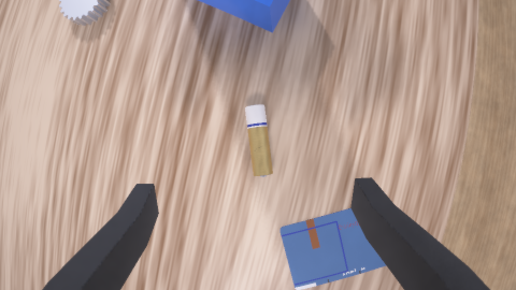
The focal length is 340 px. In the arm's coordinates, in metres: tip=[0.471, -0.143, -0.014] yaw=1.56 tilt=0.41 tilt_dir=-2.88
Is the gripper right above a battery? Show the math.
Battery: at (258, 140)
Spot straight below the gripper: (264, 181)
Error right in the image: about -0.002 m
Error up in the image: about 0.031 m
Image right, in the arm's axes = (cos(yaw), sin(yaw)) = (cos(1.56), sin(1.56)) = (0.011, 1.000)
Image up, in the arm's axes = (-sin(yaw), cos(yaw)) = (-1.000, 0.011)
Move = error right * image right + error up * image up = -0.002 * (0.011, 1.000) + 0.031 * (-1.000, 0.011) = (-0.031, -0.002) m
Target = tip + move = (0.471, -0.143) + (-0.031, -0.002) = (0.440, -0.145) m
Length of the move = sqrt((-0.031)^2 + (-0.002)^2) = 0.031 m
Lined up (within 0.02 m)? 0.031 >= 0.02, so no
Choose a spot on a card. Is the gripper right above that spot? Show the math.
Card: at (327, 249)
Spot straight below the gripper: (264, 181)
Error right in the image: about 0.047 m
Error up in the image: about -0.053 m
Image right, in the arm's axes = (cos(yaw), sin(yaw)) = (cos(1.56), sin(1.56)) = (0.011, 1.000)
Image up, in the arm's axes = (-sin(yaw), cos(yaw)) = (-1.000, 0.011)
Move = error right * image right + error up * image up = 0.047 * (0.011, 1.000) + (-0.053) * (-1.000, 0.011) = (0.054, 0.046) m
Target = tip + move = (0.471, -0.143) + (0.054, 0.046) = (0.525, -0.097) m
Length of the move = sqrt(0.054^2 + 0.046^2) = 0.071 m
Lined up (within 0.02 m)? 0.071 >= 0.02, so no
